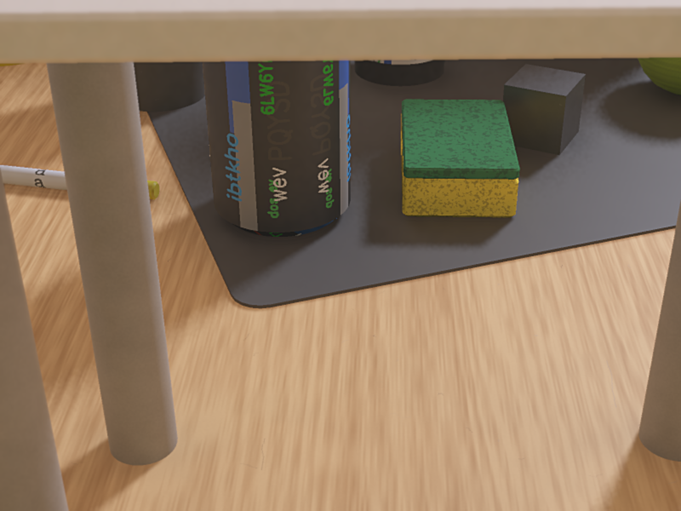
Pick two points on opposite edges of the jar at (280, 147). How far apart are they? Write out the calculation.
Physical span ~ 6.8 cm
Opposite edges: (209, 149), (350, 147)
Apparent span = sqrt((350 - 209)**2 + (149 - 147)**2) = 141 px
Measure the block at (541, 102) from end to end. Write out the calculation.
Physical span ~ 4.8 cm
Opposite edges: (534, 149), (547, 68)
Apparent span = sqrt((547 - 534)**2 + (149 - 68)**2) = 82 px
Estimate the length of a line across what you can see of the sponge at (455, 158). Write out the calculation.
Physical span ~ 5.8 cm
Opposite edges: (401, 158), (517, 158)
Apparent span = 517 - 401 = 116 px
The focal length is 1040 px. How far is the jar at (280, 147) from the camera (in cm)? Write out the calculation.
Depth = focal length * physical span / apparent span = 1040 * 6.8 / 141 = 50.2 cm
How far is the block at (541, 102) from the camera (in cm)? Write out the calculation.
Depth = focal length * physical span / apparent span = 1040 * 4.8 / 82 = 60.9 cm
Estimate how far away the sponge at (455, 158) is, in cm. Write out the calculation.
Depth = focal length * physical span / apparent span = 1040 * 5.8 / 116 = 52.0 cm
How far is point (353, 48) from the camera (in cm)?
16.0
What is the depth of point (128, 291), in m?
0.340
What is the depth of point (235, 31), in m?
0.159
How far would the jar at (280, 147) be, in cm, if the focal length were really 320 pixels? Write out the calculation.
Depth = focal length * physical span / apparent span = 320 * 6.8 / 141 = 15.4 cm
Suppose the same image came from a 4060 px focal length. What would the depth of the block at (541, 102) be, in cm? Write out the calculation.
Depth = focal length * physical span / apparent span = 4060 * 4.8 / 82 = 237.7 cm
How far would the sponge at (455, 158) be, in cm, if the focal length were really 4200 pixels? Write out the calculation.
Depth = focal length * physical span / apparent span = 4200 * 5.8 / 116 = 210.0 cm
